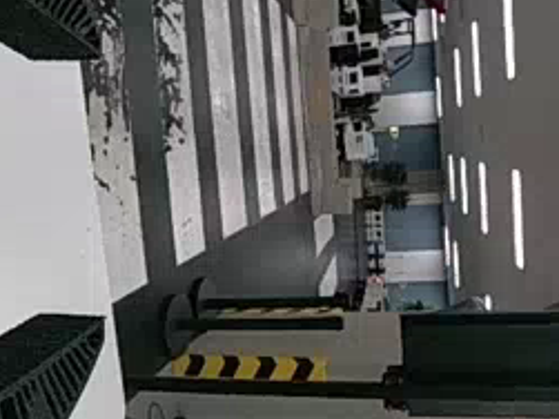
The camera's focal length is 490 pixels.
1. The dark panel located at (524, 366) is how far from the camera, in metres?
1.48m
